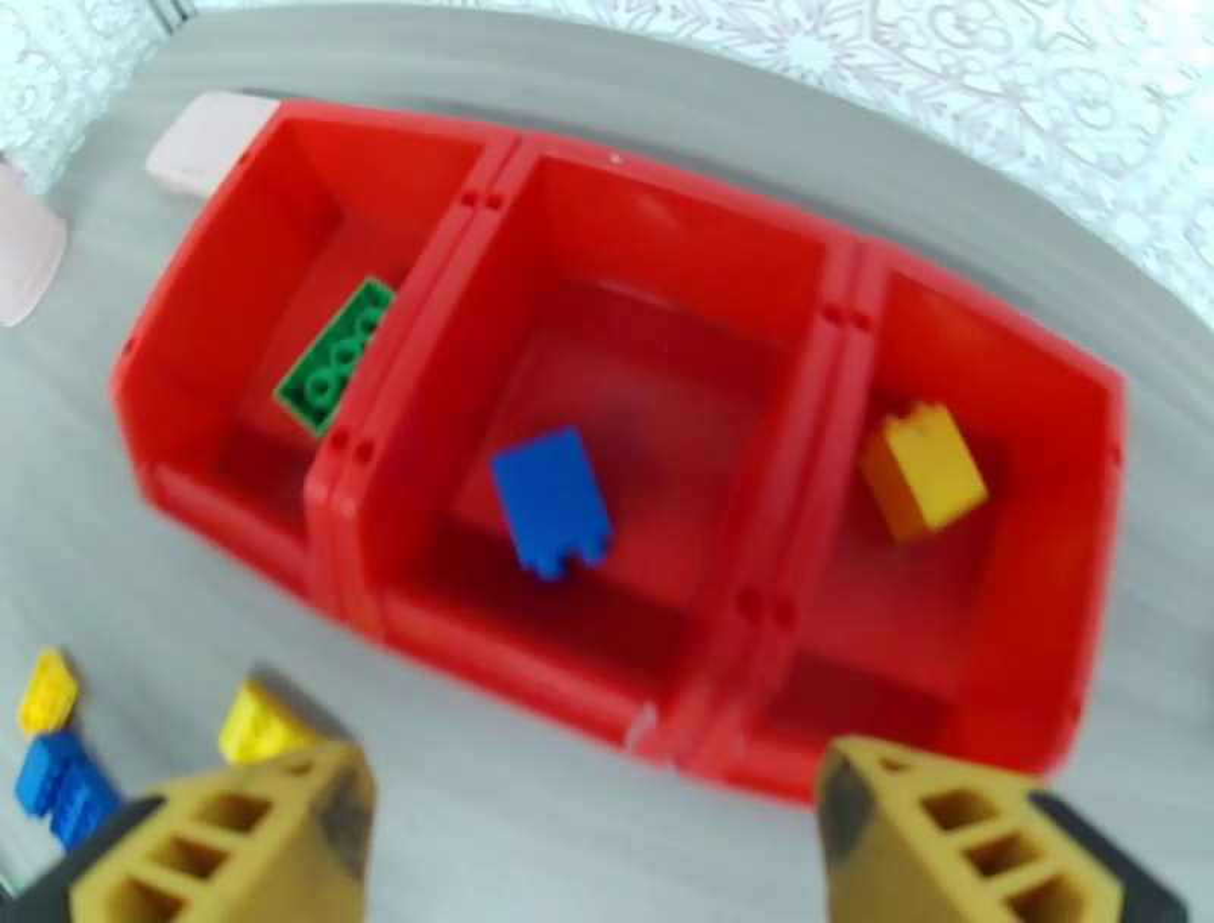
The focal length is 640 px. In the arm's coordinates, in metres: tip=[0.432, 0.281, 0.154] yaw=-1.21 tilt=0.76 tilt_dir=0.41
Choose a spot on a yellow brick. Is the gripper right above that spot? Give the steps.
Yellow brick: pixel (920, 472)
Where the gripper would land: (627, 716)
Error right in the image ≈ 0.107 m
Error up in the image ≈ 0.076 m
Image right, in the arm's axes = (cos(yaw), sin(yaw)) = (cos(-1.21), sin(-1.21)) = (0.353, -0.936)
Image up, in the arm's axes = (-sin(yaw), cos(yaw)) = (0.936, 0.353)
Move = error right · image right + error up · image up = 0.107 · (0.353, -0.936) + 0.076 · (0.936, 0.353) = (0.109, -0.073) m
New position = tip + move = (0.432, 0.281) + (0.109, -0.073) = (0.541, 0.208) m
Length of the move = √(0.109² + (-0.073)²) = 0.131 m
Lined up (within 0.02 m)? 0.131 ≥ 0.02, so no
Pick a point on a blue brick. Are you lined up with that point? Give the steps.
Blue brick: pixel (550, 495)
Where the gripper would land: (627, 716)
Error right in the image ≈ -0.024 m
Error up in the image ≈ 0.071 m
Image right, in the arm's axes = (cos(yaw), sin(yaw)) = (cos(-1.21), sin(-1.21)) = (0.353, -0.936)
Image up, in the arm's axes = (-sin(yaw), cos(yaw)) = (0.936, 0.353)
Move = error right · image right + error up · image up = -0.024 · (0.353, -0.936) + 0.071 · (0.936, 0.353) = (0.058, 0.048) m
New position = tip + move = (0.432, 0.281) + (0.058, 0.048) = (0.490, 0.329) m
Length of the move = √(0.058² + 0.048²) = 0.075 m
Lined up (within 0.02 m)? 0.075 ≥ 0.02, so no
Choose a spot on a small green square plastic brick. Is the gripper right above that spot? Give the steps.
Small green square plastic brick: pixel (310, 392)
Where the gripper would land: (627, 716)
Error right in the image ≈ -0.124 m
Error up in the image ≈ 0.116 m
Image right, in the arm's axes = (cos(yaw), sin(yaw)) = (cos(-1.21), sin(-1.21)) = (0.353, -0.936)
Image up, in the arm's axes = (-sin(yaw), cos(yaw)) = (0.936, 0.353)
Move = error right · image right + error up · image up = -0.124 · (0.353, -0.936) + 0.116 · (0.936, 0.353) = (0.065, 0.157) m
New position = tip + move = (0.432, 0.281) + (0.065, 0.157) = (0.497, 0.438) m
Length of the move = √(0.065² + 0.157²) = 0.170 m
Lined up (within 0.02 m)? 0.170 ≥ 0.02, so no
